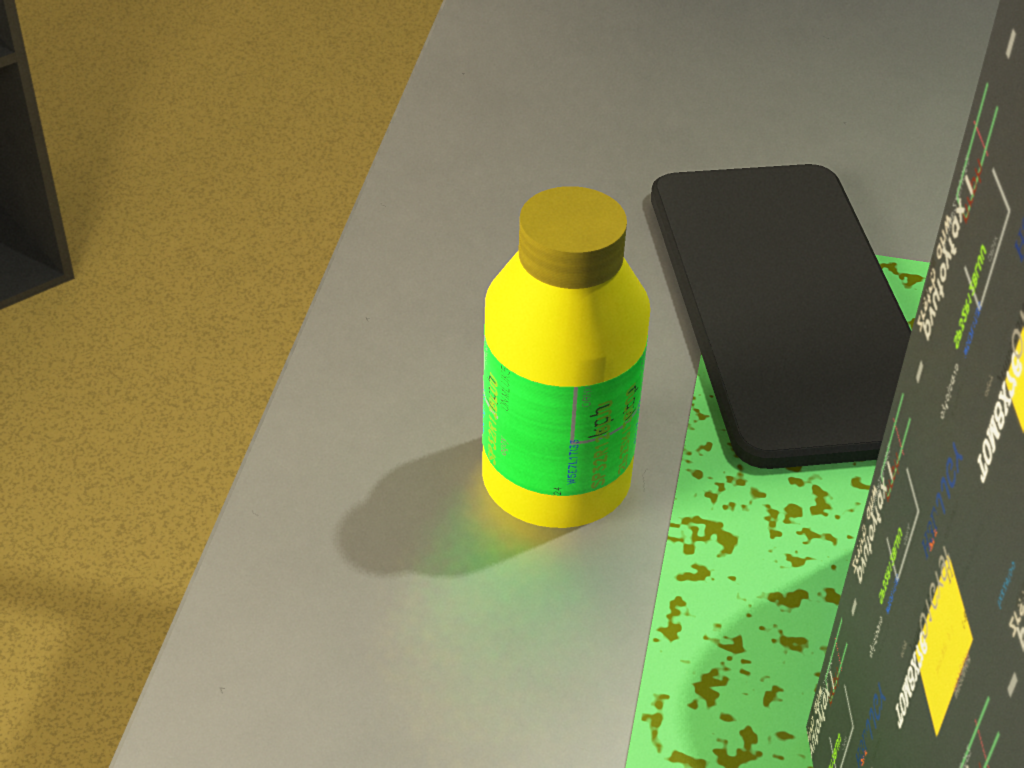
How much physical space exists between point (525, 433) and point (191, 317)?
148.8 centimetres

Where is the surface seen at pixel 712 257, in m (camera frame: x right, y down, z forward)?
(0.073, -0.046, 0.582)

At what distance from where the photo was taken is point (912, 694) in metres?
0.340

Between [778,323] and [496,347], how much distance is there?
5.41 inches

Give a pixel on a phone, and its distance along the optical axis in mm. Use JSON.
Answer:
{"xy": [785, 310], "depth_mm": 562}

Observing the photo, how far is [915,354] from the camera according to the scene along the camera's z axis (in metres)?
0.339

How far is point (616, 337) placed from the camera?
1.479 feet

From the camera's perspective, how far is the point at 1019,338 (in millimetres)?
276

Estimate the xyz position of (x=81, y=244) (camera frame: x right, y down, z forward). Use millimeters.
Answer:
(-541, -175, 2000)

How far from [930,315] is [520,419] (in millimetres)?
167

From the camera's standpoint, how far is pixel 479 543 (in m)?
0.493

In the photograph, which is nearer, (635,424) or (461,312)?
(635,424)

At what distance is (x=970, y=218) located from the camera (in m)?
0.303

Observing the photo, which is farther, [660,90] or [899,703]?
[660,90]

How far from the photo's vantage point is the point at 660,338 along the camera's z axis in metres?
0.563

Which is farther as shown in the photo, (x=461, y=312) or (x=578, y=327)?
(x=461, y=312)

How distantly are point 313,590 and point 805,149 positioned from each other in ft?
0.963

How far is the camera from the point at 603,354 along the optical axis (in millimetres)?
450
